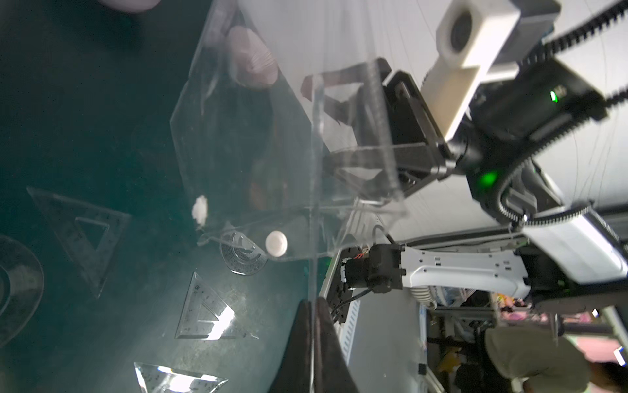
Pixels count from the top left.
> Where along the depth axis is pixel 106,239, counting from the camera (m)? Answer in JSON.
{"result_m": 0.239}
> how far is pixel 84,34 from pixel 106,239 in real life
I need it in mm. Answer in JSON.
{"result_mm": 245}
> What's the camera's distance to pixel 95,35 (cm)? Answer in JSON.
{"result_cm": 28.3}
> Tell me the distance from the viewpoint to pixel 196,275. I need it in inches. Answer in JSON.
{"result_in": 11.7}
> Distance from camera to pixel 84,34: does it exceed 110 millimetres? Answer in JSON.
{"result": true}
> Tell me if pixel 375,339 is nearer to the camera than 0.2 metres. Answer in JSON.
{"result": false}
